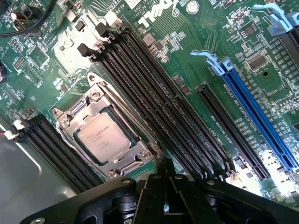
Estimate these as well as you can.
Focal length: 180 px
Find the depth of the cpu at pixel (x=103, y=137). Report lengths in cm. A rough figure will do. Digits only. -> 17
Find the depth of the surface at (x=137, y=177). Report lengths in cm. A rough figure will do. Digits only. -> 19
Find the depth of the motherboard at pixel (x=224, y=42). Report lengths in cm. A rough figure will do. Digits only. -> 12
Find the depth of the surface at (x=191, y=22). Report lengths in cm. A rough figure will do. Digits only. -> 13
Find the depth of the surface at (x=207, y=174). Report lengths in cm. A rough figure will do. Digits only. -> 16
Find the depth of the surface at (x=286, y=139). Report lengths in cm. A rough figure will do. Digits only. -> 14
